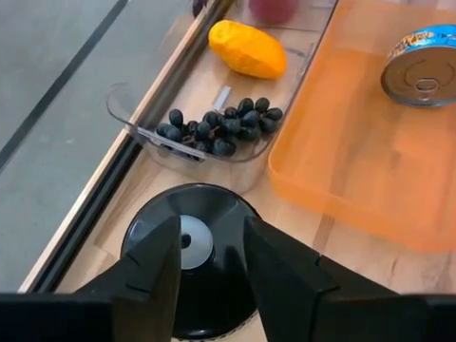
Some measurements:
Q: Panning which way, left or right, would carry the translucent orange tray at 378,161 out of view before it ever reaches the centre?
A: Left.
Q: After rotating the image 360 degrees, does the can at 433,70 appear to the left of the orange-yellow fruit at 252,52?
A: No.
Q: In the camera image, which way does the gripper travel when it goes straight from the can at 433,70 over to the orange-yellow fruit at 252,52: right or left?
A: Left.
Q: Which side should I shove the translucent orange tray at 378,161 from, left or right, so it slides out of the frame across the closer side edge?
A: Left.
